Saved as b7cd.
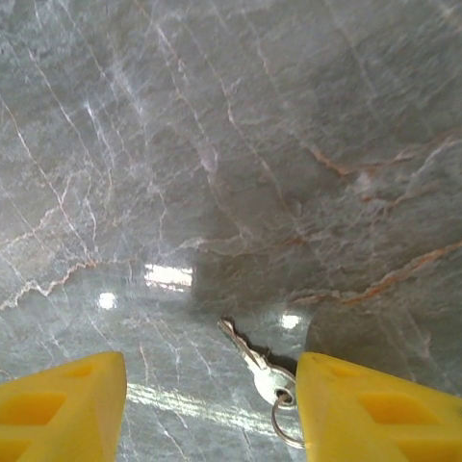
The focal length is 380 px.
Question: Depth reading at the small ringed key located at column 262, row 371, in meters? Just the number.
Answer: 0.102

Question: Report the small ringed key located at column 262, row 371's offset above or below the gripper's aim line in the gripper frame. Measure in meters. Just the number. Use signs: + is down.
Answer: 0.007

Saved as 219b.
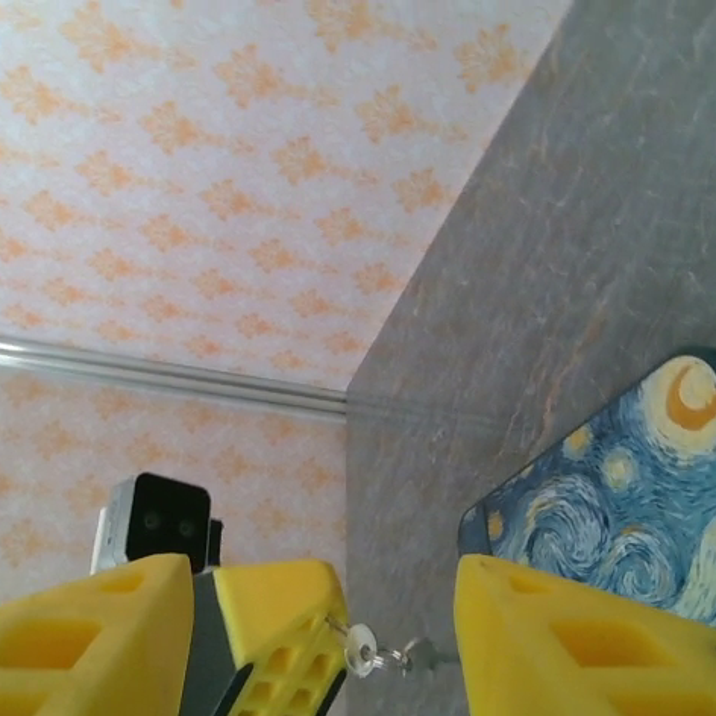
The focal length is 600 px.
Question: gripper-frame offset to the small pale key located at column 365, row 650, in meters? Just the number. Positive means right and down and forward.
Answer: (0.013, 0.092, 0.059)

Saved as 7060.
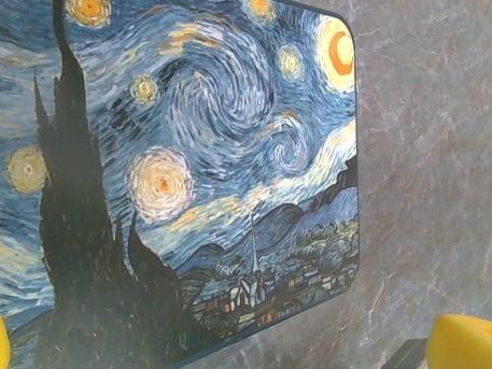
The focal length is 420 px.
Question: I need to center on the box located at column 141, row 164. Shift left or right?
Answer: left

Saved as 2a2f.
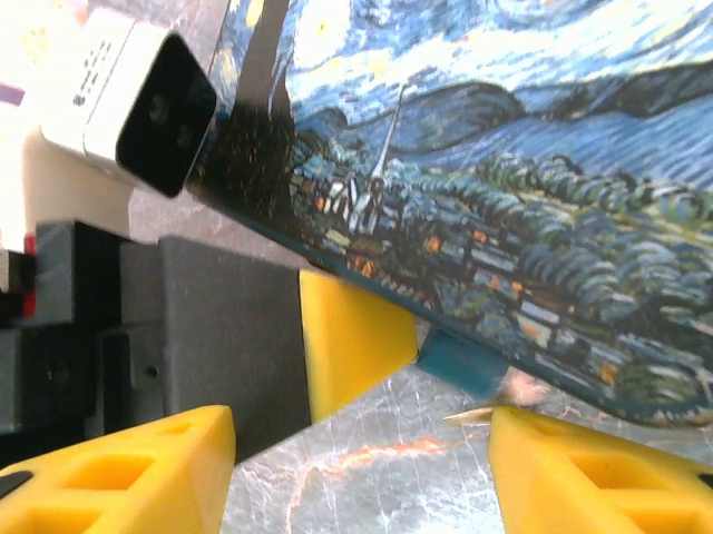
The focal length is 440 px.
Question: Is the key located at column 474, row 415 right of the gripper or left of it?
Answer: right

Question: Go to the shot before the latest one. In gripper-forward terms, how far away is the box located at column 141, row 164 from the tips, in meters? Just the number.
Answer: 0.046

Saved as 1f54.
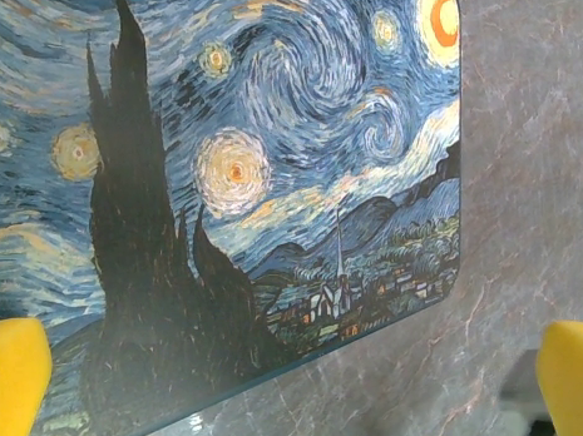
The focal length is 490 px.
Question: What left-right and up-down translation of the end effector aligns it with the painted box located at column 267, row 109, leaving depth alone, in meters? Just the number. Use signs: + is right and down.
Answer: (-0.007, -0.025)

